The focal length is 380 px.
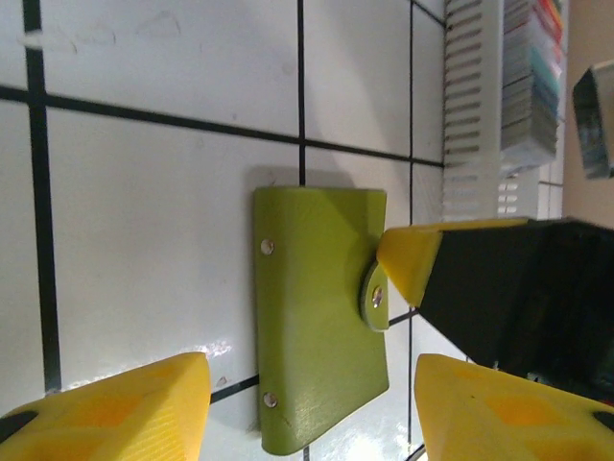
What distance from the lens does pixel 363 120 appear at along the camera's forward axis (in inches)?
8.05

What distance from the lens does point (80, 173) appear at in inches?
4.22

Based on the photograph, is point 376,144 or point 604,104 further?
point 376,144

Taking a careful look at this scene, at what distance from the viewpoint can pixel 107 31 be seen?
0.111m

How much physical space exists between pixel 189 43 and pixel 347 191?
3.36 inches

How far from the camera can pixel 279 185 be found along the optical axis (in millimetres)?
163

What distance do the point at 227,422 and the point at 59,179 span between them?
106 mm

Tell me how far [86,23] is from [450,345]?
30.1 centimetres

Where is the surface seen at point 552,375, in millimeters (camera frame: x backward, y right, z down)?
(-132, 87, 50)

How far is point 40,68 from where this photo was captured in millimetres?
100

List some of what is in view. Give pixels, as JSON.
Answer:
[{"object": "clear slotted tray", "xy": [470, 96]}]

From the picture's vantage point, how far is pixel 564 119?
59.4 cm

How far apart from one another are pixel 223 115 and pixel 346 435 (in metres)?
0.174

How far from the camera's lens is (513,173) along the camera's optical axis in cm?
31.4

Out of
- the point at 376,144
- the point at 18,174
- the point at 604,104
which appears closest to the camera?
the point at 18,174

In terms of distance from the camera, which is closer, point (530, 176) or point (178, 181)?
point (178, 181)

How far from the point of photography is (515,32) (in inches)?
9.30

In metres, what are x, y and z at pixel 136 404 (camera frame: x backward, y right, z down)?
(-0.069, -0.031, 0.032)
